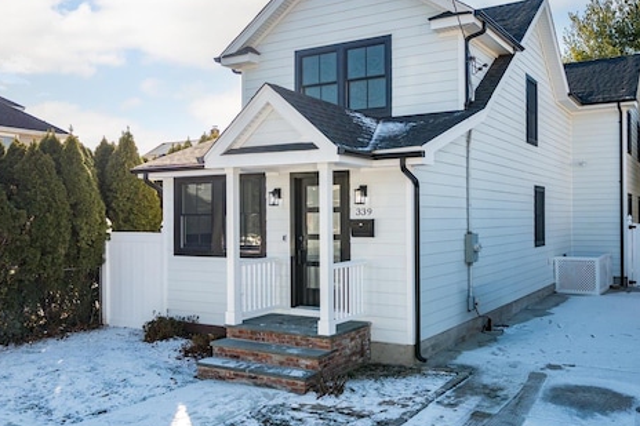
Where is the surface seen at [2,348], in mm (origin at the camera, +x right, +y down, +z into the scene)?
(-4666, 1989, 8761)

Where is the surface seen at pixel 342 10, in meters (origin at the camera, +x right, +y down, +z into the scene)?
(0.40, -3.51, 9.86)

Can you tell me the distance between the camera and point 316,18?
1014cm

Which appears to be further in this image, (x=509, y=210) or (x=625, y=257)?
(x=625, y=257)

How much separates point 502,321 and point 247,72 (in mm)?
6683

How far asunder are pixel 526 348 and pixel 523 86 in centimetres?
560

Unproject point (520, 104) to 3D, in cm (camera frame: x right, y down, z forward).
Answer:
(403, -219, 1123)

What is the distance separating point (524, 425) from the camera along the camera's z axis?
5.24m

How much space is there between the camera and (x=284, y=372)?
667 cm

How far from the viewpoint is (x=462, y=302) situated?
8.73 m

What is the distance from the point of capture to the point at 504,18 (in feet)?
37.0

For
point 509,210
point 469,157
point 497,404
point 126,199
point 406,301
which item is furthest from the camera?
point 126,199

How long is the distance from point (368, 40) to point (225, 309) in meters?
5.02

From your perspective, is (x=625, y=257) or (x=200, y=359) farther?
(x=625, y=257)

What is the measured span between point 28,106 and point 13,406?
24.3 m

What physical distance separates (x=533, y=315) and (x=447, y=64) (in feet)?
16.8

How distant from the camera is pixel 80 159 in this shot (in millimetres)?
10020

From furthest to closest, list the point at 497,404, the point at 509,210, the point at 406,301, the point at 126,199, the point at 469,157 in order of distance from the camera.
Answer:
the point at 126,199, the point at 509,210, the point at 469,157, the point at 406,301, the point at 497,404

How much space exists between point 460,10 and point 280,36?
3.52m

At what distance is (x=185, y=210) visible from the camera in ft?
31.6

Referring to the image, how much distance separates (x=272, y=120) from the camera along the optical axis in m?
7.31

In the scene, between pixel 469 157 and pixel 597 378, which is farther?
pixel 469 157

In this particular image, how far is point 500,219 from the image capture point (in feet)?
33.8
